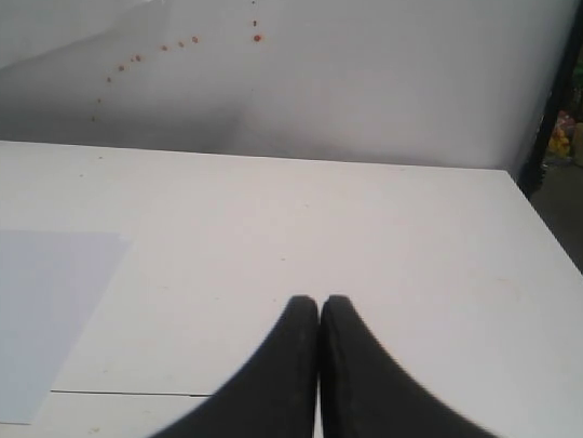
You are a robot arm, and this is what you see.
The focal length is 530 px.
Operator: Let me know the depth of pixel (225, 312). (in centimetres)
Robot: Around 44.9 cm.
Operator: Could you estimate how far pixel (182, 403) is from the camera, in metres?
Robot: Around 0.368 m.
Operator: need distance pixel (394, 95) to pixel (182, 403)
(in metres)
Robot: Around 0.512 m.
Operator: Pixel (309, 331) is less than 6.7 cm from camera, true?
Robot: No.
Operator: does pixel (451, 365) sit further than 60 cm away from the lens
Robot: No.
